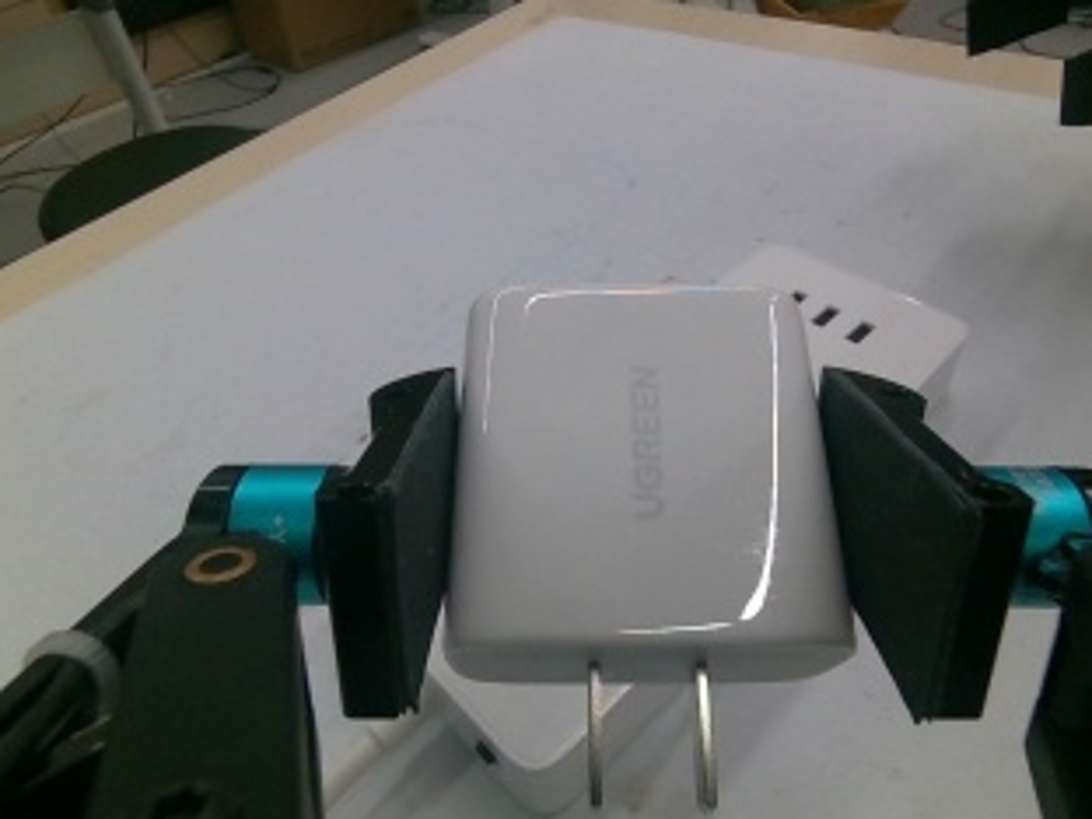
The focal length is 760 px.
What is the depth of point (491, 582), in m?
0.076
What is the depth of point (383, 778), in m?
0.201
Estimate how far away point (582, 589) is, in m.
0.075
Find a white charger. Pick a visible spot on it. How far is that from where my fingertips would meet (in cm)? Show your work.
Where the fingertips would meet: pixel (635, 469), depth ≈ 11.4 cm
White charger: pixel (649, 568), depth ≈ 7.6 cm
Ahead = object depth − fingertip depth = 7.6 − 11.4 = -3.8 cm
Right of the fingertips ≈ -0.2 cm
Down from the fingertips ≈ 0.7 cm
Total distance = √(ahead² + right² + down²) = √((-3.8)² + (-0.2)² + 0.7²) = 3.9 cm
